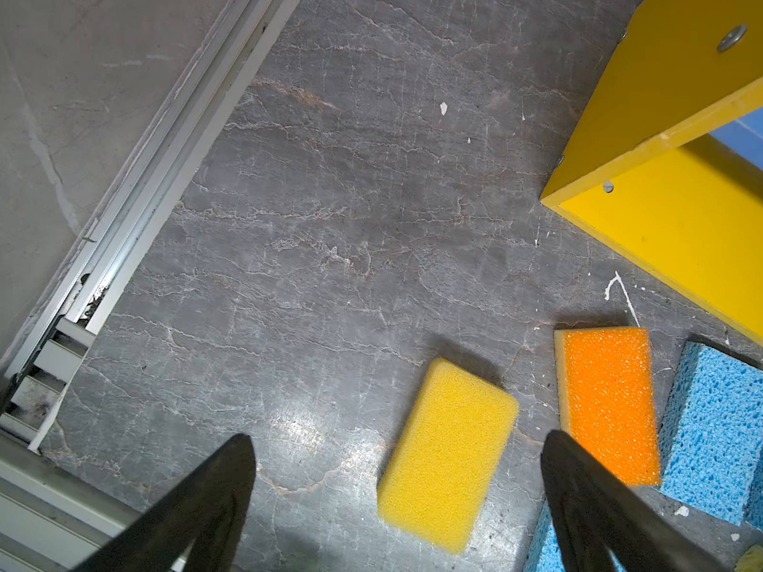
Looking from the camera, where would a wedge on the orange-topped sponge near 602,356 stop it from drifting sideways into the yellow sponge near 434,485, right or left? left
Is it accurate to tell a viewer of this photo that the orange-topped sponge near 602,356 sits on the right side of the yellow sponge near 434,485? yes
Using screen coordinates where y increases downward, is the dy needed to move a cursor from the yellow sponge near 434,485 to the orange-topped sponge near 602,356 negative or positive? negative
